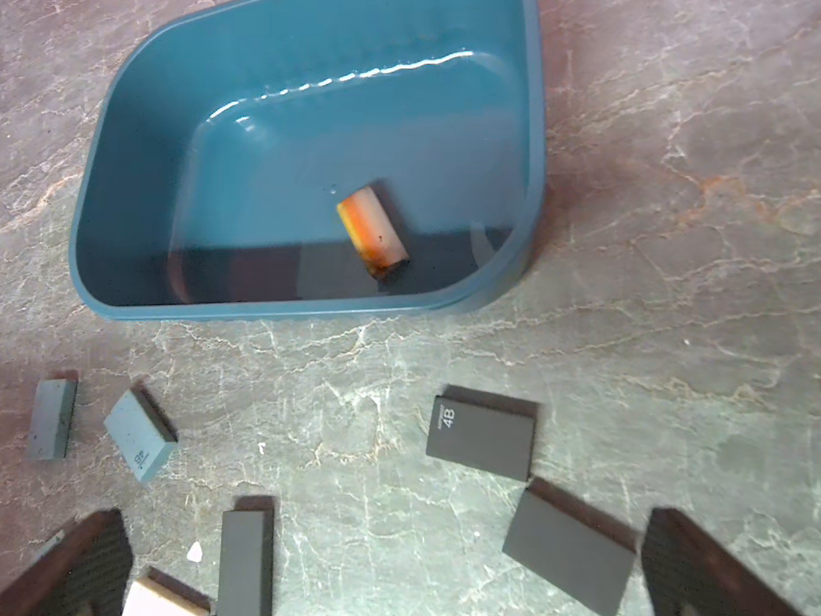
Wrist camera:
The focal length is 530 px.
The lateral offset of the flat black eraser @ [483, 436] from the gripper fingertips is 4.2 centimeters to the right.
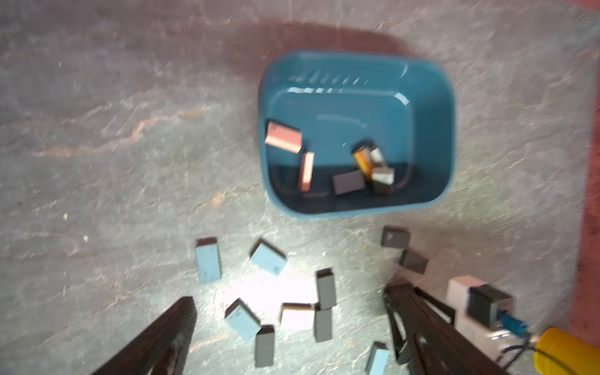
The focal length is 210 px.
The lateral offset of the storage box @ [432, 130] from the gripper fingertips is 18.7 centimeters to the right.
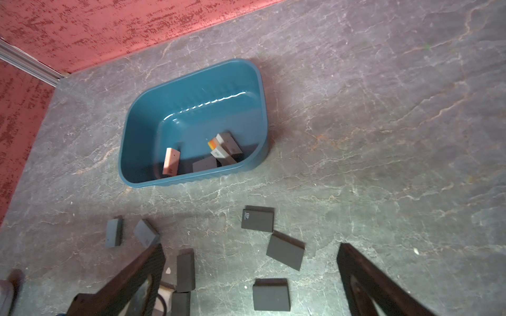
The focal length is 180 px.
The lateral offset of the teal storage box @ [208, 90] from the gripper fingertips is 7.7 centimeters to the left.
